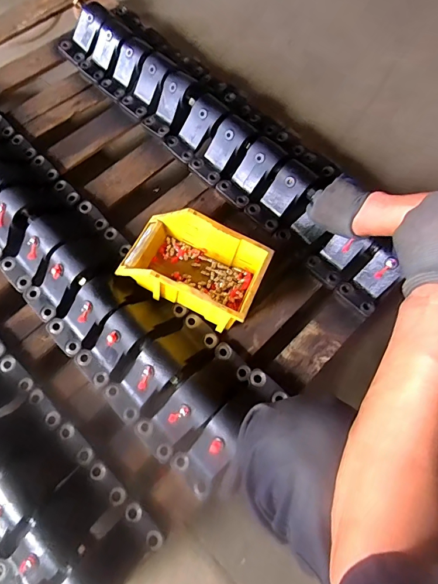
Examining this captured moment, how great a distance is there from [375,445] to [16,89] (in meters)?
1.170

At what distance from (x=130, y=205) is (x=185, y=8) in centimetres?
81.0

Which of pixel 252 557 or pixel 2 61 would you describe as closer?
pixel 252 557

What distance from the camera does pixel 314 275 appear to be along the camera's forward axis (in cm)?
79.2

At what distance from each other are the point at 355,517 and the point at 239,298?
1.553 ft

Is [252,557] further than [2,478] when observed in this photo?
Yes

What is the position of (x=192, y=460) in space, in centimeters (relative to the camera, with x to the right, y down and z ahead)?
(-4.6, 27.9, 65.5)

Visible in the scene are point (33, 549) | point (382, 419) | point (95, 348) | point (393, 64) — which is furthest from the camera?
point (393, 64)

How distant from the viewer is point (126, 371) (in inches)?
26.39

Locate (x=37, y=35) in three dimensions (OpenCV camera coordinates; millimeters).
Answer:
(-551, -781, 1088)

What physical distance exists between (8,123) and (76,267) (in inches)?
18.01

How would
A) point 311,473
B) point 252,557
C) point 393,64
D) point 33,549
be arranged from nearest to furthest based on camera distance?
point 311,473, point 33,549, point 252,557, point 393,64

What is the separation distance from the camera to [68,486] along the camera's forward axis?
66.3cm

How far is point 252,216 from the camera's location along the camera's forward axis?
81.3 cm

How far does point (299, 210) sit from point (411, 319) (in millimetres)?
506

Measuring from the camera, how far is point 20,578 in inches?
23.44

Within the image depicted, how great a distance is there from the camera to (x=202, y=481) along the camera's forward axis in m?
0.650

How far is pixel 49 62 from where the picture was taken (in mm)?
924

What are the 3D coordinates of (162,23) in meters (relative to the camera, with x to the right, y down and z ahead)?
(-0.172, -0.815, 1.106)

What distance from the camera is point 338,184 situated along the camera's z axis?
65.5 centimetres

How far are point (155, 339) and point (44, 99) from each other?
708 millimetres

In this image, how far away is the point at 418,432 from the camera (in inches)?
11.81

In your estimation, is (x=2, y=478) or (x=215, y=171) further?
(x=215, y=171)
